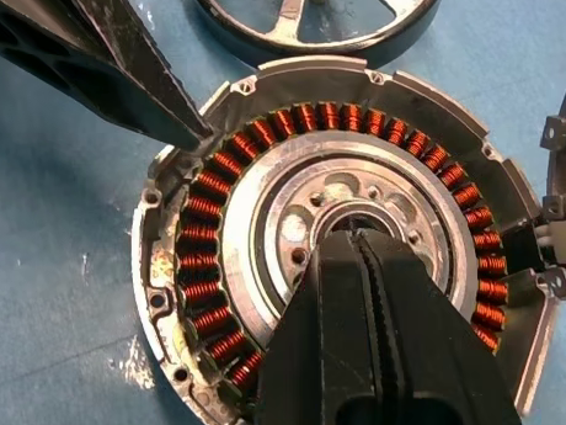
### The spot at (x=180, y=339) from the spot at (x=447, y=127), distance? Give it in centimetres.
8.5 cm

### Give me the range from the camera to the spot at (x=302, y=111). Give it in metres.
0.122 m

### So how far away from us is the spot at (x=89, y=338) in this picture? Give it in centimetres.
12.3 cm

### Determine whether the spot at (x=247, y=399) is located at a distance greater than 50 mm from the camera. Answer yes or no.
Yes

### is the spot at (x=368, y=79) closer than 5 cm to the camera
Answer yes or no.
No

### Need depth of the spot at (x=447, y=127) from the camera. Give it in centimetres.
12.7 cm

